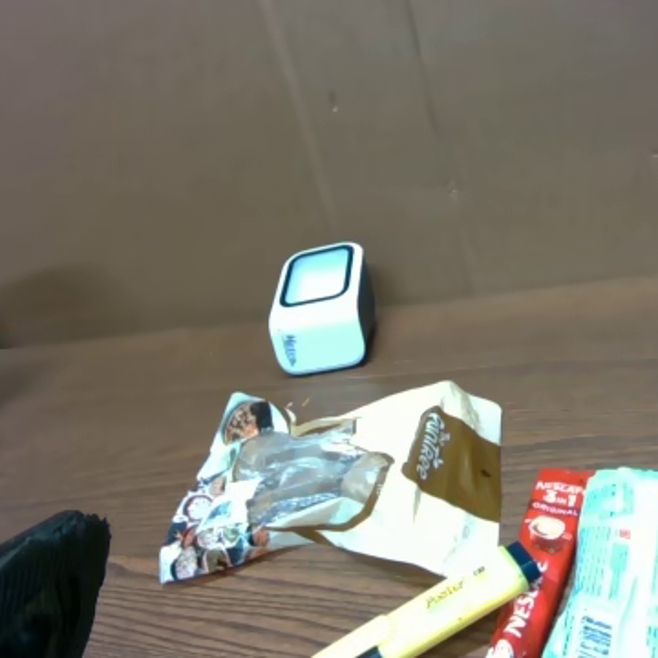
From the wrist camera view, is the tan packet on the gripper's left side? Yes.
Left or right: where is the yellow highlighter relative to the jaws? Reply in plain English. With respect to the fingers, the yellow highlighter is located on the right.
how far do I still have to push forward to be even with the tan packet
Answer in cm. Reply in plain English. Measured along the approach axis, the fingertips are short of the tan packet by 20.8 cm.
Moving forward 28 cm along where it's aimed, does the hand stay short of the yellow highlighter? No.
